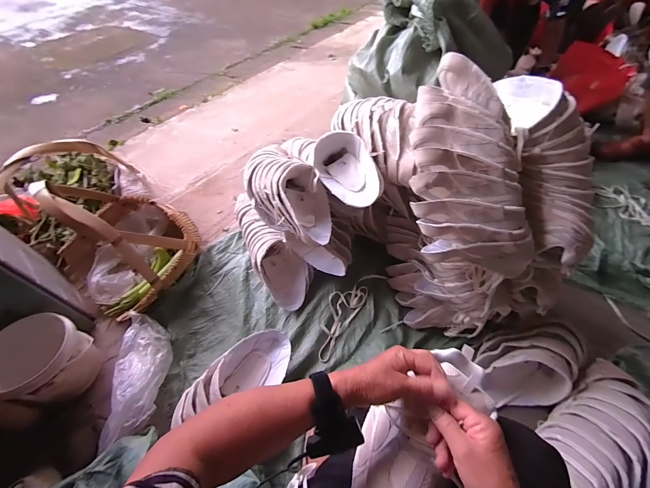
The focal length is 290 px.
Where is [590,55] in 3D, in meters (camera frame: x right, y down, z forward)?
(1.345, -0.954, 1.467)

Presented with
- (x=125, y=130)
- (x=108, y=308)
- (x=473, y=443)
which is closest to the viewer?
(x=473, y=443)

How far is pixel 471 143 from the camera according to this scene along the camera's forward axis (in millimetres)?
601

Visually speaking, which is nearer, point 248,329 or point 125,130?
point 248,329

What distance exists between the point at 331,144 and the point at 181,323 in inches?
28.01

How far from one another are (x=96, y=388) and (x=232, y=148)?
4.126 ft

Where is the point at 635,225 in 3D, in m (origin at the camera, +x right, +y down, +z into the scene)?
(1.225, -0.073, 1.145)

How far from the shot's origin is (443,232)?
0.614m

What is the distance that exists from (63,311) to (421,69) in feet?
4.666

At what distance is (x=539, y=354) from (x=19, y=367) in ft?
4.165

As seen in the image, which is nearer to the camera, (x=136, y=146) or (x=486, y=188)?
(x=486, y=188)

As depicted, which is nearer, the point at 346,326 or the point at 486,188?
the point at 486,188

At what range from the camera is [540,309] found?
70.2 cm

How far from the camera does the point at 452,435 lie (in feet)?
1.054

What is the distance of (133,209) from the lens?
1.086 metres

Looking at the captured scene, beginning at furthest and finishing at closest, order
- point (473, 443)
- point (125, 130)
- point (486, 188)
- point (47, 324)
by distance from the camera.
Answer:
point (125, 130) → point (47, 324) → point (486, 188) → point (473, 443)

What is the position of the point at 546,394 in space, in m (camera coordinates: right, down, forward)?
(0.569, 0.386, 0.745)

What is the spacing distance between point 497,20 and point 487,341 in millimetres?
1502

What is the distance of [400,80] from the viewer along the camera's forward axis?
113.0cm

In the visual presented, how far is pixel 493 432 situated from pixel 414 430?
100 mm

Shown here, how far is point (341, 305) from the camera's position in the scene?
945 millimetres

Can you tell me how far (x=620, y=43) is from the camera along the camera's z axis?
168.7 centimetres

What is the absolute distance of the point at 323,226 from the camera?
0.774 metres
